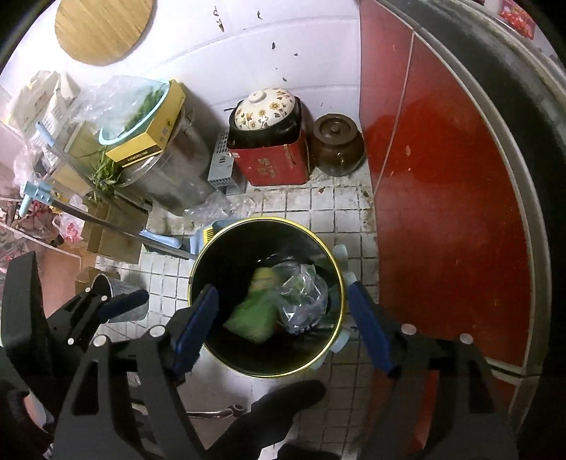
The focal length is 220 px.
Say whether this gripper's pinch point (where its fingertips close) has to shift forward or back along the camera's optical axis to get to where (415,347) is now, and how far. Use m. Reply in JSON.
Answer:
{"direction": "back", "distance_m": 0.066}

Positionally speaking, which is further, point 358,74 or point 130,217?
point 130,217

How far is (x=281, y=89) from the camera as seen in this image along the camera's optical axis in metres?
0.648

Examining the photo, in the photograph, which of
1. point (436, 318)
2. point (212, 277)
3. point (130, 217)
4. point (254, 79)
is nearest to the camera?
point (436, 318)

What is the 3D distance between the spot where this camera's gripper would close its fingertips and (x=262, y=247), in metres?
0.320

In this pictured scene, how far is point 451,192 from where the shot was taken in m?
0.192

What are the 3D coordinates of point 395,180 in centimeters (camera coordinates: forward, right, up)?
(41.9, 24.1, 11.1)

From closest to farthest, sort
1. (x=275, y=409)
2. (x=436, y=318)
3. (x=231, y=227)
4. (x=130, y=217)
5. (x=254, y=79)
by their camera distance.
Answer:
(x=436, y=318), (x=231, y=227), (x=275, y=409), (x=254, y=79), (x=130, y=217)

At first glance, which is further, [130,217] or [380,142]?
[130,217]

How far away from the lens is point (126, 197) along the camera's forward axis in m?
0.862

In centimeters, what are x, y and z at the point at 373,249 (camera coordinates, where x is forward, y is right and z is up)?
(74.6, 32.2, -6.4)

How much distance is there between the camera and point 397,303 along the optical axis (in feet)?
1.395

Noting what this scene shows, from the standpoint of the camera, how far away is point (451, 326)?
179 mm

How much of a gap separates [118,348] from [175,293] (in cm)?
94.5

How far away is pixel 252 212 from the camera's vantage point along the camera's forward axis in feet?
2.973

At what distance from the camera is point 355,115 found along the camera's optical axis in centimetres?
80.1

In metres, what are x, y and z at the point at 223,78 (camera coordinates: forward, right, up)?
(0.641, -0.231, 0.577)

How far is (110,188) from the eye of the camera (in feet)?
2.019

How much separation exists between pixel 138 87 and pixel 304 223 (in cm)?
80.3

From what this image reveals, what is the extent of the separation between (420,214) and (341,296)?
18.5 cm

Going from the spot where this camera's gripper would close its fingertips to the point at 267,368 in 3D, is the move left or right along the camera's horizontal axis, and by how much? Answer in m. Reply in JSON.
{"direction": "left", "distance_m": 0.028}

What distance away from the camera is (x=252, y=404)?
21.69 inches

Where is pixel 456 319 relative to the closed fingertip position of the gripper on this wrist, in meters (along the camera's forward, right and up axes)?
(0.042, 0.191, -0.062)

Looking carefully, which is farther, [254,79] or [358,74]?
[254,79]

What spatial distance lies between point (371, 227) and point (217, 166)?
0.660m

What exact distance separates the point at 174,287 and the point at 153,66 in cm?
94.7

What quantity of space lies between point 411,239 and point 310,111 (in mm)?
708
